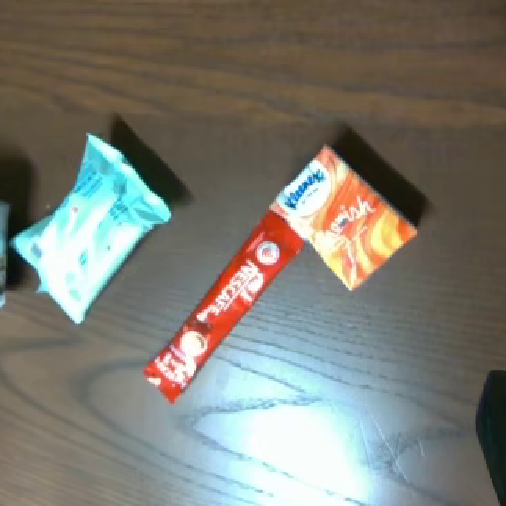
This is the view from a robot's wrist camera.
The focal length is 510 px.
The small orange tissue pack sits 21.8 centimeters from the gripper's fingertips.
